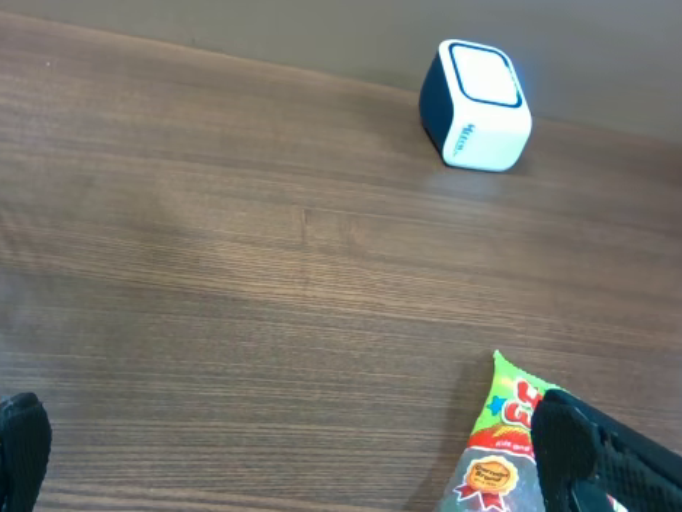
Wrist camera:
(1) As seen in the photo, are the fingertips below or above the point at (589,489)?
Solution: above
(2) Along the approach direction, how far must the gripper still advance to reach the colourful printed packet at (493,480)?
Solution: roughly 8.2 cm
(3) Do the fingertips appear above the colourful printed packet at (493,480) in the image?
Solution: yes
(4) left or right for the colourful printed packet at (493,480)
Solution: right
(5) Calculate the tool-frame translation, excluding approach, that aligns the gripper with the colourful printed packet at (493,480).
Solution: right by 9.6 cm, down by 12.4 cm
